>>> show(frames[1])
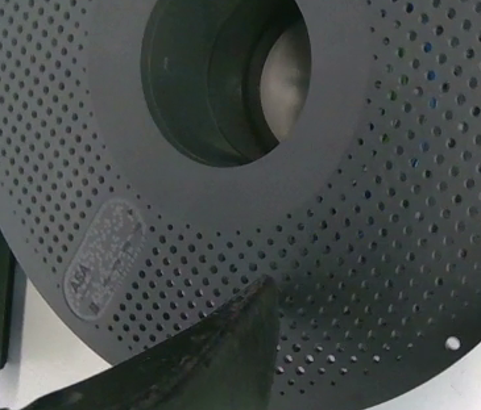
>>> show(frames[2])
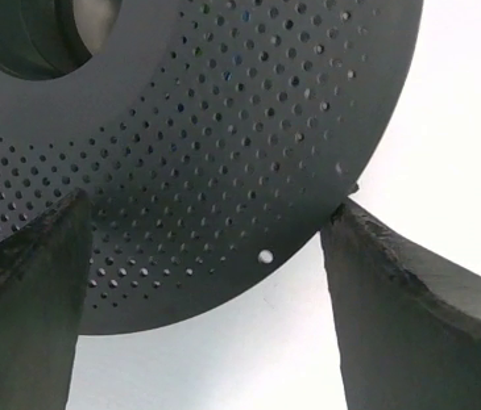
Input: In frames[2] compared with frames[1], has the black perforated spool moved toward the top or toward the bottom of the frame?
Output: Toward the top.
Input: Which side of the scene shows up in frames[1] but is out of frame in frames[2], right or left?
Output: Left.
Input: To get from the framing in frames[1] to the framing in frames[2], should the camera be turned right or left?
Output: Right.
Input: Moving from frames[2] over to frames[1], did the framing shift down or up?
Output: Up.
